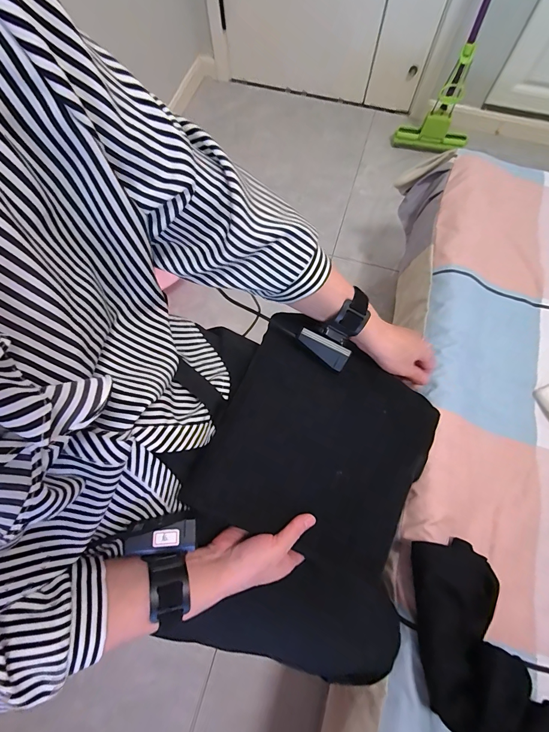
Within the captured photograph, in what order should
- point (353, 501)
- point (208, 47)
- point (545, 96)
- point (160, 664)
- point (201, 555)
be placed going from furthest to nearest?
point (208, 47), point (545, 96), point (160, 664), point (353, 501), point (201, 555)

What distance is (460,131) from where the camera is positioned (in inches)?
55.50

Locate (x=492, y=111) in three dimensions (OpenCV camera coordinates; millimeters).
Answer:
(856, -1002, 1316)

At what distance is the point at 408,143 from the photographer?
53.16 inches

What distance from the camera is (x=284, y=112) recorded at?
1.532 metres

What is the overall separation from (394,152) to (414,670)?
165.8cm

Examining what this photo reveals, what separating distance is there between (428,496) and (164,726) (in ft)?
2.680

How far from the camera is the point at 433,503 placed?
0.537 metres

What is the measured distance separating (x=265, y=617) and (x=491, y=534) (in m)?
0.378

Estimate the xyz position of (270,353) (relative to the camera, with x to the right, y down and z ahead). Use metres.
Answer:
(-0.005, -0.017, 0.443)

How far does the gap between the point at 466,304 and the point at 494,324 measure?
70 millimetres

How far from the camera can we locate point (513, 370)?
639 mm

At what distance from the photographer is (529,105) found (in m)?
1.309

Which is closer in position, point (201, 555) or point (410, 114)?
point (201, 555)

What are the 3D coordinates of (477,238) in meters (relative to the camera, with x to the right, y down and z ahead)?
(0.442, -0.277, 0.729)

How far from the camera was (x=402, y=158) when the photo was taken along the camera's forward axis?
1397 millimetres

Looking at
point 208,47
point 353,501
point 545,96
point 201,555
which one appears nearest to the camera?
point 201,555

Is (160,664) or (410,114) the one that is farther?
(410,114)

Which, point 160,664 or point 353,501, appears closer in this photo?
point 353,501

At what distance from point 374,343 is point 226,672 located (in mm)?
858

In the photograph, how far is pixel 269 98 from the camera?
1.504 metres

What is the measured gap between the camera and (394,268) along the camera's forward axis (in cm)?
119.2

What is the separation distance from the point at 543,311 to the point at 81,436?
841 millimetres
